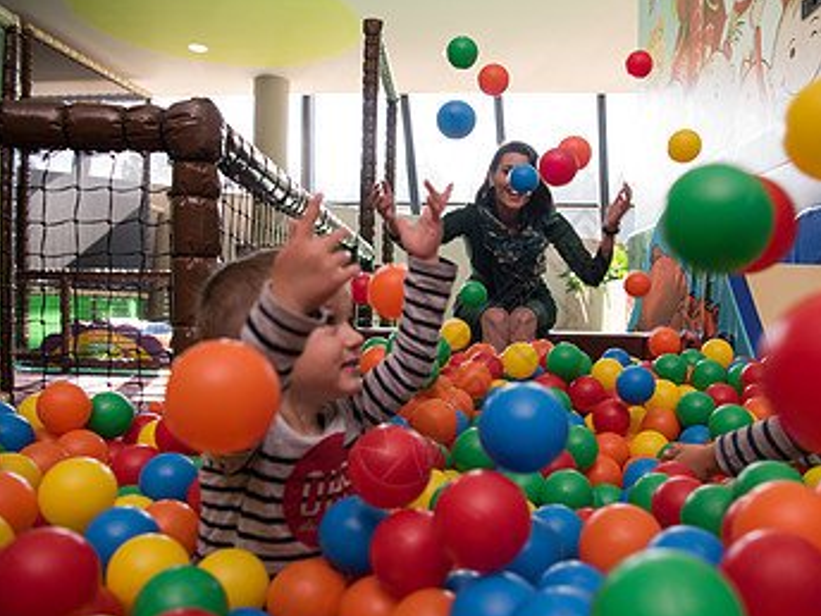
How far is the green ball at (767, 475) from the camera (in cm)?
97.1
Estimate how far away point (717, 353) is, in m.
2.447
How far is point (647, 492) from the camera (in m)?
1.216
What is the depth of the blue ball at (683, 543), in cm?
76.1
